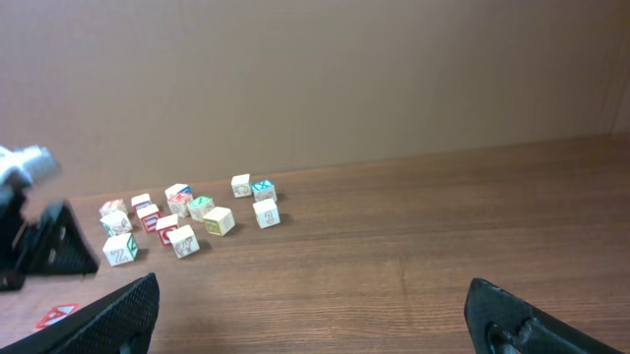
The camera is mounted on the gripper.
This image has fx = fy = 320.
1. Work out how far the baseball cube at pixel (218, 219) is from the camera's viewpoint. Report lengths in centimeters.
45.9 cm
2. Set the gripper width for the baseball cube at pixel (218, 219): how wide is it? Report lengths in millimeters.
44 mm
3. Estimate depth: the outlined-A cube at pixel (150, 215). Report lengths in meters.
0.500 m
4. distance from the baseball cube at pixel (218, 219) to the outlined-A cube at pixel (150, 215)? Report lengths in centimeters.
12.6 cm
